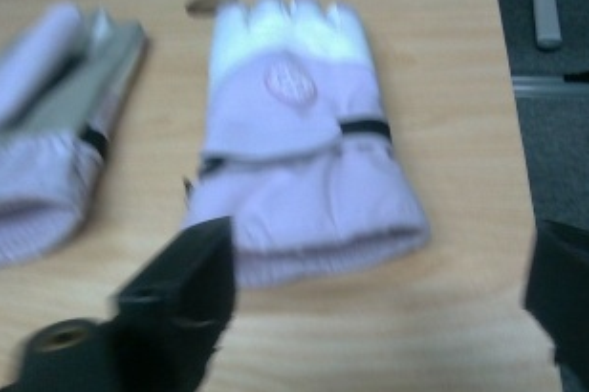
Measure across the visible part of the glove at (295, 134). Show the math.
True size ~ 9.8 cm
Edge pixels: (204, 165), (382, 105)
Size in the image = sqrt((382 - 204)**2 + (165 - 105)**2) = 188 px
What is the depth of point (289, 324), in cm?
18.5
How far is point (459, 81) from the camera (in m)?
0.27
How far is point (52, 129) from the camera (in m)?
0.25
